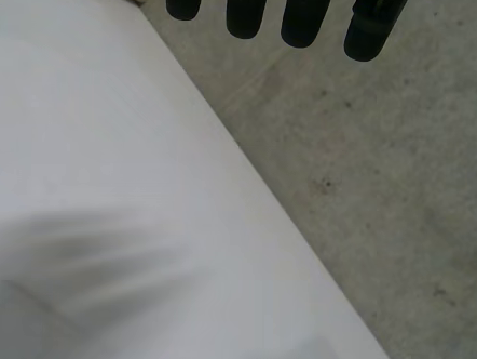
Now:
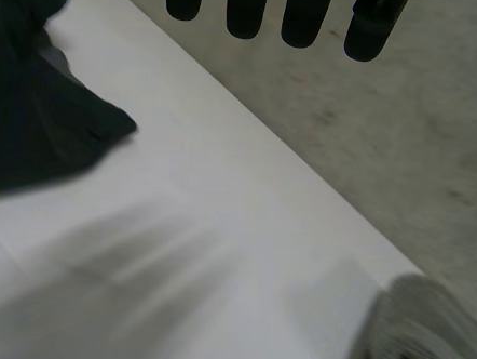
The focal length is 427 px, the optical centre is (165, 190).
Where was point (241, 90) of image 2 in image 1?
[245, 140]
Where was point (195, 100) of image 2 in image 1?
[197, 139]
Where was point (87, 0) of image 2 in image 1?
[111, 19]
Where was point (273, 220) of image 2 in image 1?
[250, 279]
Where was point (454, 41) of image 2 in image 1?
[465, 138]
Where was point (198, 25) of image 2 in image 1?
[213, 66]
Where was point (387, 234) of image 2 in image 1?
[365, 318]
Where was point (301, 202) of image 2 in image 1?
[283, 267]
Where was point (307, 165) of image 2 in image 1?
[296, 230]
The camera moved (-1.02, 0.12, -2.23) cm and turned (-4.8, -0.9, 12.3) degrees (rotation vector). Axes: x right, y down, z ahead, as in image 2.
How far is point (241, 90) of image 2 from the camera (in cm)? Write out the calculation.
Same point in image 1: (245, 140)
Lens distortion: small
Without the rotation = (245, 140) rotated by (4.8, 0.9, -12.3) degrees = (237, 86)
Disparity in x = 237 - 241 = -4 px, too small to triangulate
Estimated depth: about 71.2 cm
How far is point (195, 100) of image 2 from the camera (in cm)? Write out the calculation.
Same point in image 1: (197, 139)
Lens distortion: small
Without the rotation = (197, 139) rotated by (4.8, 0.9, -12.3) degrees = (189, 96)
Disparity in x = 189 - 195 = -6 px, too small to triangulate
Estimated depth: about 58.3 cm
